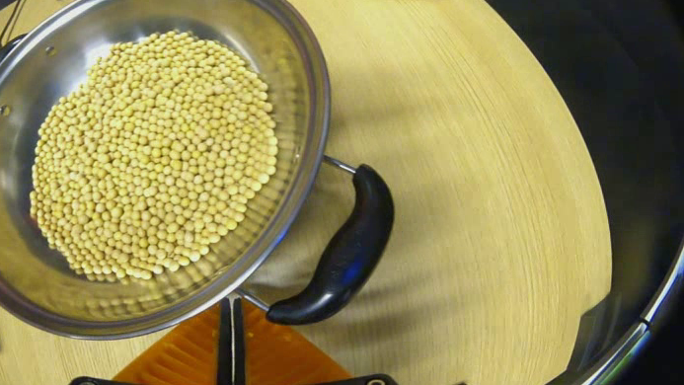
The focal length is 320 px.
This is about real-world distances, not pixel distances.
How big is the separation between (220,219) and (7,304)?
0.14 m

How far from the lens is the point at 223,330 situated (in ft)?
0.35

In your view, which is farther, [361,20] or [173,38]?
[361,20]

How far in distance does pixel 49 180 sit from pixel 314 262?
0.20m

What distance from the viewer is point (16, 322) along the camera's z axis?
0.14 metres

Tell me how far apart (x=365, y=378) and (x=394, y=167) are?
0.15m

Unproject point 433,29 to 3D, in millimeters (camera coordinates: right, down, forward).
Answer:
(98, -160, 248)

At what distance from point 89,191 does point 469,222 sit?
0.830 feet

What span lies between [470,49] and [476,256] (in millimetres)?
193

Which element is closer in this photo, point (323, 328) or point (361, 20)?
point (323, 328)

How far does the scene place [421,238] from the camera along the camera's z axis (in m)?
0.19

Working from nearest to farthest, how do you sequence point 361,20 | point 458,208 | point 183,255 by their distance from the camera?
point 183,255, point 458,208, point 361,20

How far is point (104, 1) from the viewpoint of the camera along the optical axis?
0.479 feet

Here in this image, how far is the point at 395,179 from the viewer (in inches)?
7.89

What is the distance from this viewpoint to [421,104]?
0.22 meters

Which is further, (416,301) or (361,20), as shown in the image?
(361,20)

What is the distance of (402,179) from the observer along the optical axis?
0.20 metres

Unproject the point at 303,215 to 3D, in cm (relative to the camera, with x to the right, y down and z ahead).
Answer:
(-2.3, 1.6, 18.8)

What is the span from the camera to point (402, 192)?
0.20 m

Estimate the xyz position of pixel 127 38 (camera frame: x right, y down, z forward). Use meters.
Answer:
(-0.159, -0.140, 0.178)

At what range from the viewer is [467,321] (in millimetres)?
179

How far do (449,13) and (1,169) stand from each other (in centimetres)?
43.7

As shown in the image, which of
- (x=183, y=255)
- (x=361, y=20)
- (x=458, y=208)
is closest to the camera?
(x=183, y=255)
